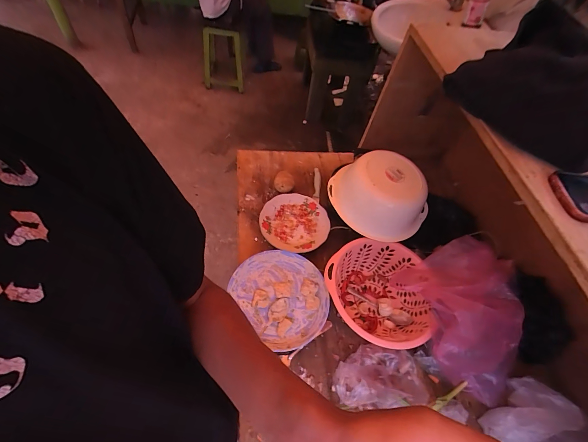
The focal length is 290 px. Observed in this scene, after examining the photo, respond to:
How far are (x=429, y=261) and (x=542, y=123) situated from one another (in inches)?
13.44

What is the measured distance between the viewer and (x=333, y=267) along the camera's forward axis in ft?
2.121

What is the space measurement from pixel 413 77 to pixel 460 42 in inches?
4.46

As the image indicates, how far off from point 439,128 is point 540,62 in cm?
45.5

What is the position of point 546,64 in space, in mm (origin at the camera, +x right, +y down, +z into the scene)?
(345, -214, 396)

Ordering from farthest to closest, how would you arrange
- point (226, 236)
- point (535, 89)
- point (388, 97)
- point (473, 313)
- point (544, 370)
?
point (226, 236), point (388, 97), point (544, 370), point (473, 313), point (535, 89)

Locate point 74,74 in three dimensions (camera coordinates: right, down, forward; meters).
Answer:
(-0.141, -0.093, 0.186)

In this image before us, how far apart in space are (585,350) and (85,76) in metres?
0.877

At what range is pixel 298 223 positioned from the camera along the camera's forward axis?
2.569 feet

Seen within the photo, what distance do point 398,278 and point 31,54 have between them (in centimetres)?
68.1

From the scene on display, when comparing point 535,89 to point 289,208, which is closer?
point 535,89

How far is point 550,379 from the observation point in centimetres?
60.5

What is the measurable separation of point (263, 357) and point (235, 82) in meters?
2.161

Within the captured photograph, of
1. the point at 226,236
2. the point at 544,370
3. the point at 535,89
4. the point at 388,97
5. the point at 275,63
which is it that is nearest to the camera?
the point at 535,89

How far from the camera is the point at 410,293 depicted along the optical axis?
2.260 feet

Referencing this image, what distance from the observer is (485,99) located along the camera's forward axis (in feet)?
1.477

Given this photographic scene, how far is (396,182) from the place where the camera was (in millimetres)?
669

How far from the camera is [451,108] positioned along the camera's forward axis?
77.7 centimetres

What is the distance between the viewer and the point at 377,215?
0.669m

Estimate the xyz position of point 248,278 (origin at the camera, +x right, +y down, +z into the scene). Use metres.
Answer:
(-0.107, 0.135, 0.682)

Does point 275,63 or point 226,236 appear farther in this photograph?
point 275,63

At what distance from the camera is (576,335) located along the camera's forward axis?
58.2cm

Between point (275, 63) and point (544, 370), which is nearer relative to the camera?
point (544, 370)
